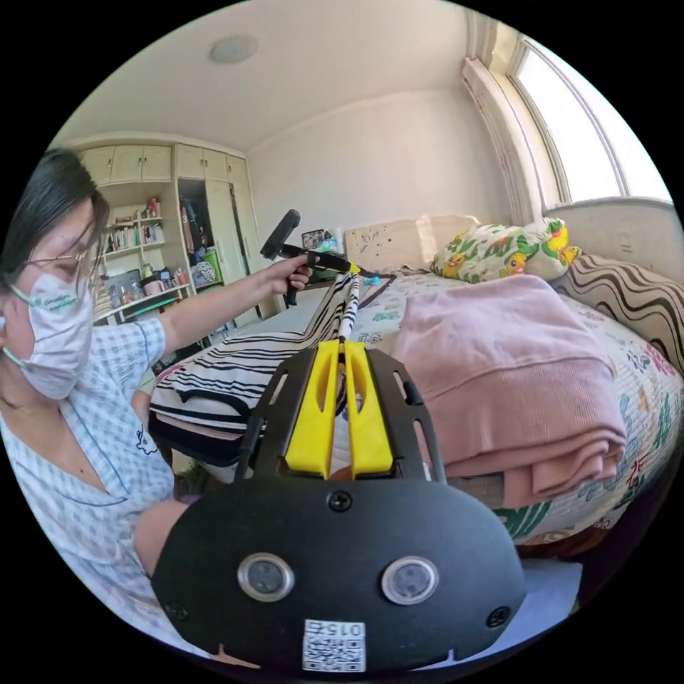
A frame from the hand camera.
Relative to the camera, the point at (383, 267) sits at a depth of 242.8 cm.
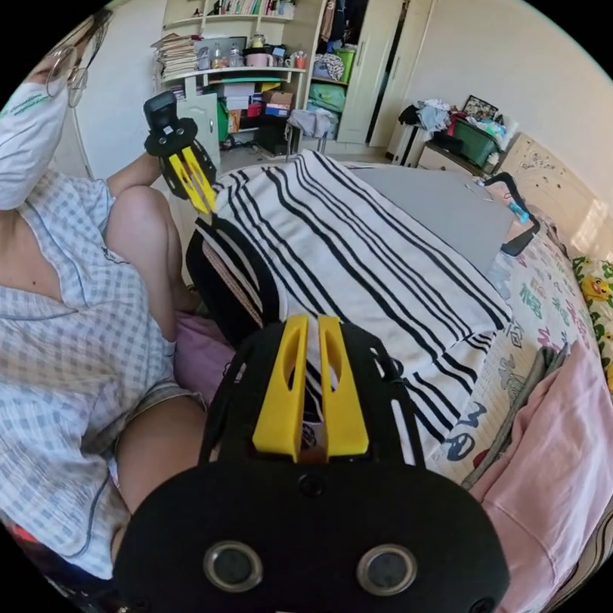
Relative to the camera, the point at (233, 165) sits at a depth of 181.8 cm.
